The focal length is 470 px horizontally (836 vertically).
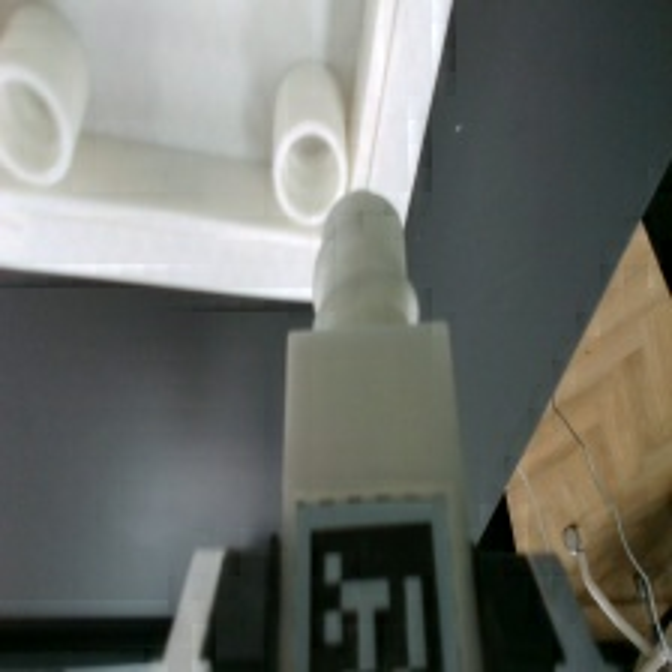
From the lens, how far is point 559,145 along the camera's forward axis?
25.3 centimetres

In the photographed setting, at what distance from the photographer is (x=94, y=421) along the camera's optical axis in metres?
0.32

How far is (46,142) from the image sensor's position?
0.21m

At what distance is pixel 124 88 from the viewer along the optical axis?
21.7cm

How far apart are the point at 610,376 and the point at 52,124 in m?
1.60

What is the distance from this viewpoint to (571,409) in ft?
5.02

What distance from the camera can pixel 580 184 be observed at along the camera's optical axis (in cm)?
26.6

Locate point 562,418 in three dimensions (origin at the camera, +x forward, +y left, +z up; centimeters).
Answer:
(154.0, -71.7, -16.0)

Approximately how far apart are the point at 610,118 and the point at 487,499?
0.22m

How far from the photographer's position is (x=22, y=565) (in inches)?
15.42

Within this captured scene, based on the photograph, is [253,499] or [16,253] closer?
[16,253]

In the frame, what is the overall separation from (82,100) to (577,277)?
0.28 meters

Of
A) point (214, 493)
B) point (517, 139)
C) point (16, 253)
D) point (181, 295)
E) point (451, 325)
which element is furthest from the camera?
point (214, 493)

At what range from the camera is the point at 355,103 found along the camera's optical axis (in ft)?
0.71

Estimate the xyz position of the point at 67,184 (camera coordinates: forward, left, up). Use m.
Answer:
(0.217, 0.125, 0.038)

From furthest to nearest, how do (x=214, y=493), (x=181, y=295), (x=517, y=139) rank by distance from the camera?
(x=214, y=493)
(x=181, y=295)
(x=517, y=139)

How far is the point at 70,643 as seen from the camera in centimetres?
44.5

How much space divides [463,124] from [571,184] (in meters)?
0.07

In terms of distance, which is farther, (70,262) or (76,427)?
(76,427)

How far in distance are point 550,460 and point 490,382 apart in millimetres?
1458

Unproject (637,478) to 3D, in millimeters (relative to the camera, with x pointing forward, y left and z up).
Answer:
(1745, -1088, -305)

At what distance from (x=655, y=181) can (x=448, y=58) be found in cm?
13.7

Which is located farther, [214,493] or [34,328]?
[214,493]
